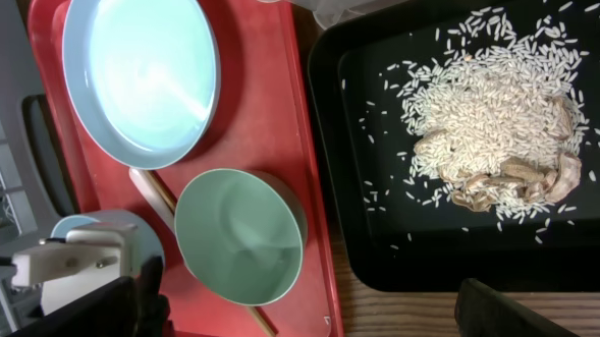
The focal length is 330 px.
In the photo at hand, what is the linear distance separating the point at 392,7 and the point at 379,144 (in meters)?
0.096

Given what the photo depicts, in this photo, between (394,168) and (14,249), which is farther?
(14,249)

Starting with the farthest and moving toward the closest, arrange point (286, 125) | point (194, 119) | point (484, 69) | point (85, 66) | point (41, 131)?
1. point (41, 131)
2. point (85, 66)
3. point (194, 119)
4. point (286, 125)
5. point (484, 69)

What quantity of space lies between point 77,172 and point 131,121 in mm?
108

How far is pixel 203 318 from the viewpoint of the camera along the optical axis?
1.204ft

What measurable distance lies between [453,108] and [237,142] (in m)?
0.178

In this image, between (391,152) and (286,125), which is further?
(286,125)

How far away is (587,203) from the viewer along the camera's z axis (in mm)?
213

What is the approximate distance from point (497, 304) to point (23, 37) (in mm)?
502

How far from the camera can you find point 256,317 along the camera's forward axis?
33.0cm

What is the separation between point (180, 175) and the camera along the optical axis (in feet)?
1.093

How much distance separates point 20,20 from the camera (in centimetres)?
37.2

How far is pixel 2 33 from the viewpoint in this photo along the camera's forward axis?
0.356m

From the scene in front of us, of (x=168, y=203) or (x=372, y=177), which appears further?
(x=168, y=203)

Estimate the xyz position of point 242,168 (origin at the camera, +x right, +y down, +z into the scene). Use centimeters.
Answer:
(-5.3, 0.0, 30.4)

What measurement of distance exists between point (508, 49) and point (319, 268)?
0.220 metres

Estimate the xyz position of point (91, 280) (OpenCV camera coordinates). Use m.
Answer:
(-0.134, 0.072, 0.208)

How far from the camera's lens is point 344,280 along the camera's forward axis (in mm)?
293

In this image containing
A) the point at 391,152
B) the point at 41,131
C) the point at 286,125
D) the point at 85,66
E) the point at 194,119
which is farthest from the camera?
the point at 41,131

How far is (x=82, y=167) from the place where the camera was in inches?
14.97

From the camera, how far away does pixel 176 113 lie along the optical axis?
314mm

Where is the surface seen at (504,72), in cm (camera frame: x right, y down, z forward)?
(13.1, -6.1, 21.2)

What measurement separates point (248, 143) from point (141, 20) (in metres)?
0.154
